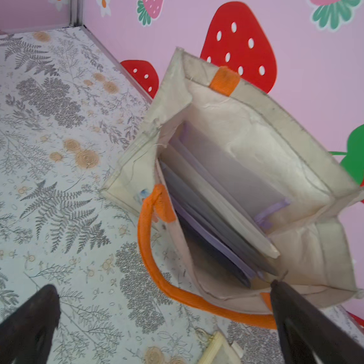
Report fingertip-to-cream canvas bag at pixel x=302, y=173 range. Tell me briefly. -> 31.2 cm, roughly.
